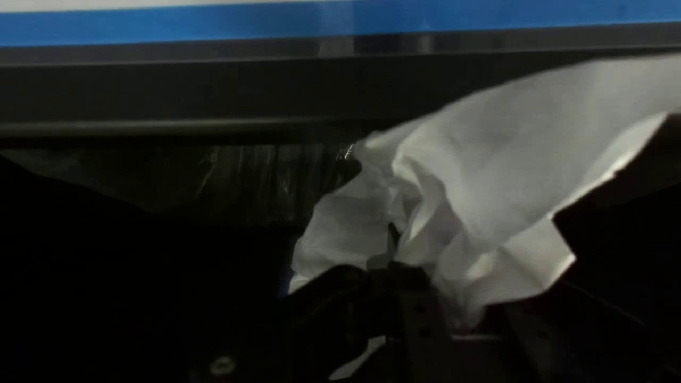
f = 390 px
Query: which of the plastic liner at (266, 181) and the spot at pixel (320, 85) does the camera see from farther away
Result: The plastic liner at (266, 181).
